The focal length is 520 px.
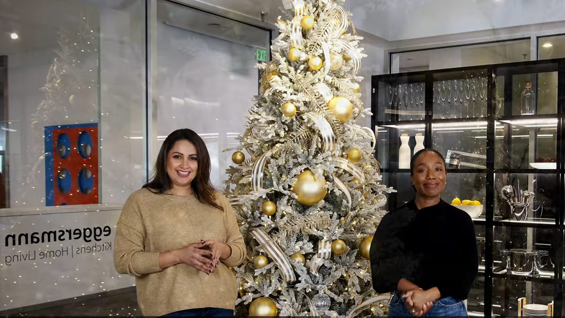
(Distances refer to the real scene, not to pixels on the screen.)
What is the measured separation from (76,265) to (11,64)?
119cm

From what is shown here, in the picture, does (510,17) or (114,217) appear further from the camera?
(114,217)

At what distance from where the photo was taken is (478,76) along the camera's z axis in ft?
8.21

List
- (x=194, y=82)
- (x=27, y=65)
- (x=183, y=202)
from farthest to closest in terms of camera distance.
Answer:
(x=194, y=82) > (x=27, y=65) > (x=183, y=202)

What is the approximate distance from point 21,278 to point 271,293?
140cm

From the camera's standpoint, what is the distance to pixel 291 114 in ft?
7.62

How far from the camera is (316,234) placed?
2.35 metres

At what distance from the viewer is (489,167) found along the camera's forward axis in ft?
8.00

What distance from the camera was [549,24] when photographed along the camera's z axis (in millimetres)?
2439

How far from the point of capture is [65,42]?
121 inches

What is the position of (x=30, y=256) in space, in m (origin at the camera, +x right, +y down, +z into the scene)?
(-1.37, 0.53, 2.84)

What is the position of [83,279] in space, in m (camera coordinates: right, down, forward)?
(-1.18, 0.71, 3.07)

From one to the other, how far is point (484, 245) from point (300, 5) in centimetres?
145

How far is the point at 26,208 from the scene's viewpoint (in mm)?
2820

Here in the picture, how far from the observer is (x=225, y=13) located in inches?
146

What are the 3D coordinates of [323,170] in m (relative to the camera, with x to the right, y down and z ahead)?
(0.18, 0.05, 2.36)

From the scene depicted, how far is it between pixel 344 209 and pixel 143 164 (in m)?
1.55

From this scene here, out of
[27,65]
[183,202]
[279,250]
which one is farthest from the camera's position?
[27,65]

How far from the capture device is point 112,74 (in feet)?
10.8

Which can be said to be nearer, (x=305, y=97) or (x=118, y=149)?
(x=305, y=97)

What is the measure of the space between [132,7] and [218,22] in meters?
0.63

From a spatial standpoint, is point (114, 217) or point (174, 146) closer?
point (174, 146)

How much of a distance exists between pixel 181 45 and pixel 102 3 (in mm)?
565
